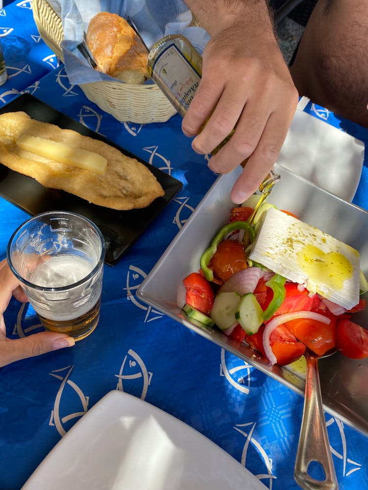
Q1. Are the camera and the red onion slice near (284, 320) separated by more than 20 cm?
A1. yes

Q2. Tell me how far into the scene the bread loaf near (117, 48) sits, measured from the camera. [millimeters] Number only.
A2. 625

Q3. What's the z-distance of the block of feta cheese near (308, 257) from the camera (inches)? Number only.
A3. 20

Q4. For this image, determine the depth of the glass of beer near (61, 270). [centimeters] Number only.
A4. 46

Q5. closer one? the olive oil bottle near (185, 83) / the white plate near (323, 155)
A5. olive oil bottle

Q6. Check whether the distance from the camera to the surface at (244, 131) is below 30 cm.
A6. no

